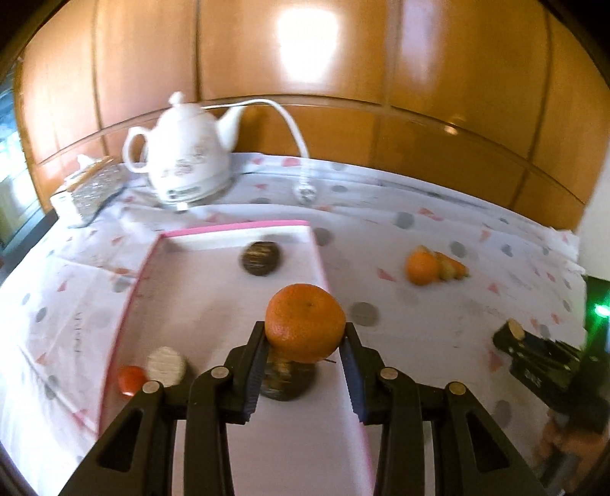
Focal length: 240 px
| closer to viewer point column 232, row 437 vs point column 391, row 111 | Point column 232, row 437 |
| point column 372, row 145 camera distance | 0.408 metres |
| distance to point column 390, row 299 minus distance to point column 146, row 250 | -0.041 metres |
